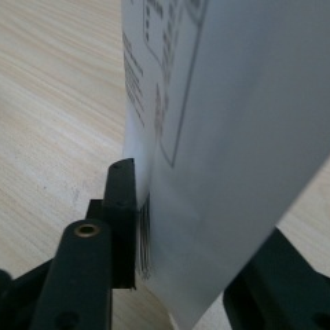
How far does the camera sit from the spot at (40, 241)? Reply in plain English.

Roughly 12.4 centimetres from the viewpoint.

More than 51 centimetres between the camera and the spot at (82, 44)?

no

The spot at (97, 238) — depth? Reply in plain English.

6.7 centimetres or so.

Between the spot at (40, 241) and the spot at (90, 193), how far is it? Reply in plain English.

Straight line: 3.2 centimetres.

